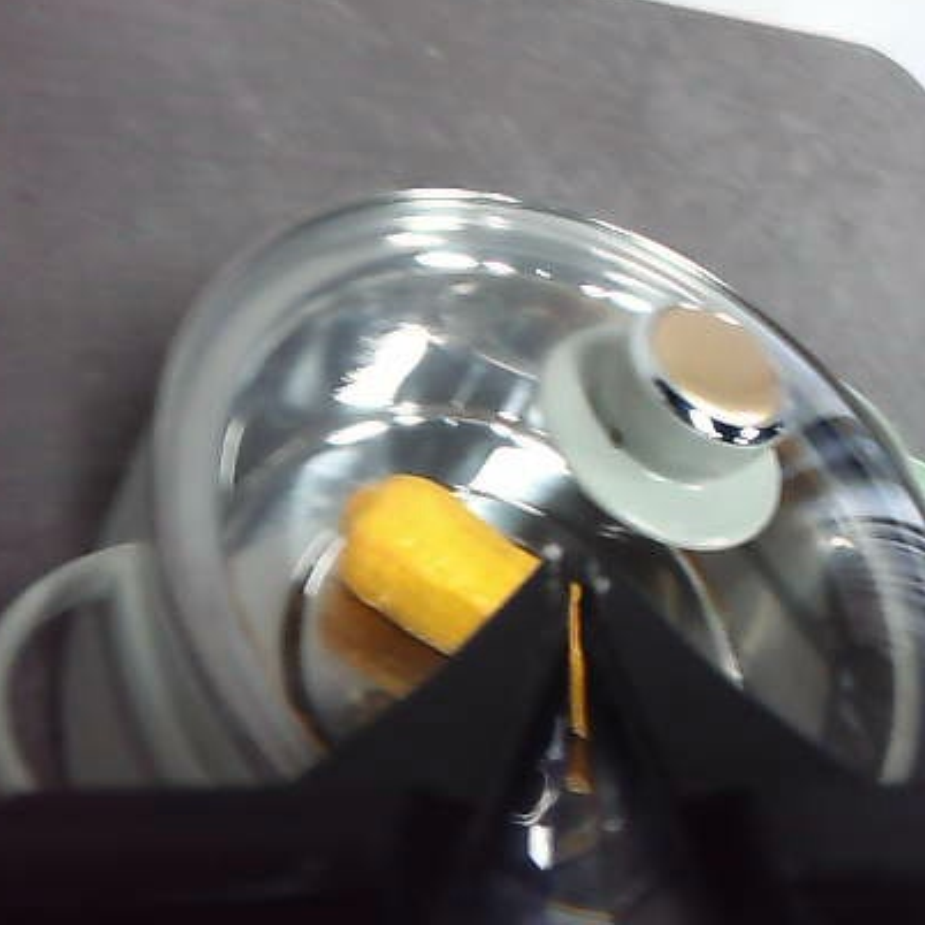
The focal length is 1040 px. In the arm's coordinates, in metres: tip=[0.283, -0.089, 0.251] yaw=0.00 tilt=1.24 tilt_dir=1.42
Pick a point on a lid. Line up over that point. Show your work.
Lid: at (597, 383)
Where the gripper would land: below the image
Error right in the image: about 0.032 m
Error up in the image: about 0.114 m
Image right, in the arm's axes = (cos(yaw), sin(yaw)) = (cos(0.00), sin(0.00)) = (1.000, 0.000)
Image up, in the arm's axes = (-sin(yaw), cos(yaw)) = (0.000, 1.000)
Move = error right * image right + error up * image up = 0.032 * (1.000, 0.000) + 0.114 * (0.000, 1.000) = (0.032, 0.114) m
New position = tip + move = (0.283, -0.089) + (0.032, 0.114) = (0.315, 0.025) m
Distance to move = sqrt(0.032^2 + 0.114^2) = 0.118 m
Lined up already (within 0.02 m)? 0.118 >= 0.02, so no
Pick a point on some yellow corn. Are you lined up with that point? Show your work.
Yellow corn: at (424, 557)
Where the gripper would land: below the image
Error right in the image: about 0.014 m
Error up in the image: about 0.112 m
Image right, in the arm's axes = (cos(yaw), sin(yaw)) = (cos(0.00), sin(0.00)) = (1.000, 0.000)
Image up, in the arm's axes = (-sin(yaw), cos(yaw)) = (0.000, 1.000)
Move = error right * image right + error up * image up = 0.014 * (1.000, 0.000) + 0.112 * (0.000, 1.000) = (0.014, 0.112) m
New position = tip + move = (0.283, -0.089) + (0.014, 0.112) = (0.297, 0.023) m
Distance to move = sqrt(0.014^2 + 0.112^2) = 0.113 m
Lined up (within 0.02 m)? 0.113 >= 0.02, so no
